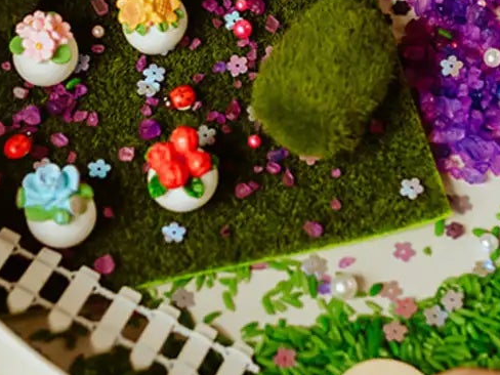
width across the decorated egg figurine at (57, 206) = 2 cm
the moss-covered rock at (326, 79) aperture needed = 5 cm
